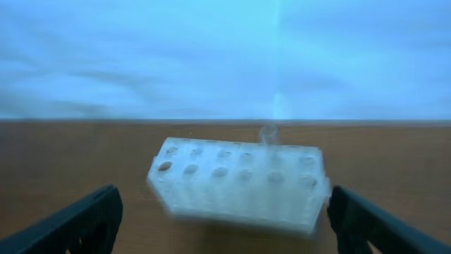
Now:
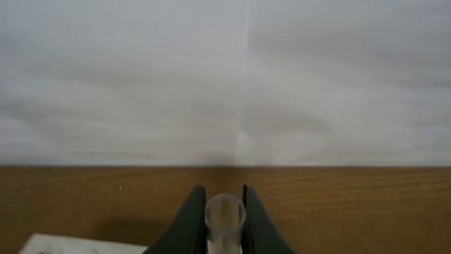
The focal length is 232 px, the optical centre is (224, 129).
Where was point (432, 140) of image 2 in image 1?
[446, 98]
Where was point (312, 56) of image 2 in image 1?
[328, 31]
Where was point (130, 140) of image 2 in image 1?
[192, 102]
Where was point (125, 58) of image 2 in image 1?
[191, 41]
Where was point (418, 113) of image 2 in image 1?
[428, 73]
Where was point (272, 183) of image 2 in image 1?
[299, 134]
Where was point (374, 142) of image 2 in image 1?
[389, 101]
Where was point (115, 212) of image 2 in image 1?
hidden
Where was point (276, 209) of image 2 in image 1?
hidden
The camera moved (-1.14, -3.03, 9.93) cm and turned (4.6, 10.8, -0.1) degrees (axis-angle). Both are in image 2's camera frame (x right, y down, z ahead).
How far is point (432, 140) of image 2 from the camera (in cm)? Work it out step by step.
In image 1: (446, 98)
Lens distortion: small
Without the rotation = (446, 98) rotated by (-4.6, -10.8, 0.1) degrees = (373, 120)
Disparity in x = 373 - 432 = -59 px
Pixels from centre = 373 - 224 = 149 px
Depth = (focal length · move right - pixels from centre · move ahead) / disparity = (232 · (-1.14) - 149 · 9.93) / (-59) = (-264.48 - 1479.57) / (-59) = -1744.05 / (-59) = 29.6 cm
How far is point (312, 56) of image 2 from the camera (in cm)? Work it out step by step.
In image 1: (328, 31)
Lens distortion: small
Without the rotation = (328, 31) rotated by (-4.6, -10.8, 0.1) degrees = (277, 58)
Disparity in x = 277 - 312 = -35 px
Pixels from centre = 277 - 224 = 53 px
Depth = (focal length · move right - pixels from centre · move ahead) / disparity = (232 · (-1.14) - 53 · 9.93) / (-35) = (-264.48 - 526.29) / (-35) = -790.77 / (-35) = 22.6 cm
